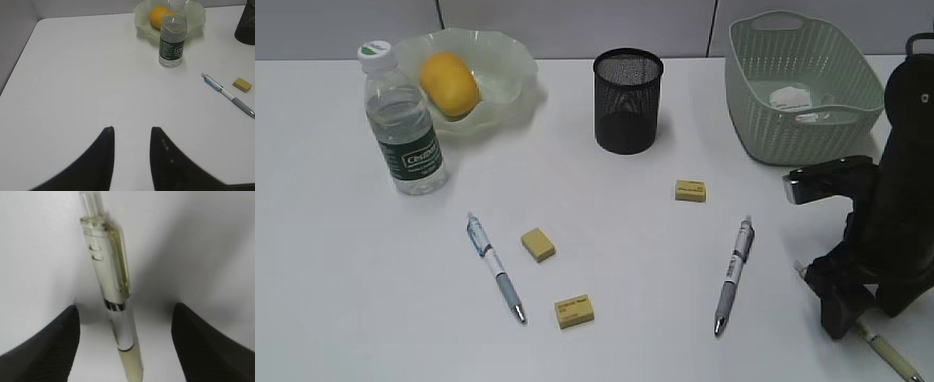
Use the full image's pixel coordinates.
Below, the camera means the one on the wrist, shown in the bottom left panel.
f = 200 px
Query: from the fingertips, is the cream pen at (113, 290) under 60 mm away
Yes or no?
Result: yes
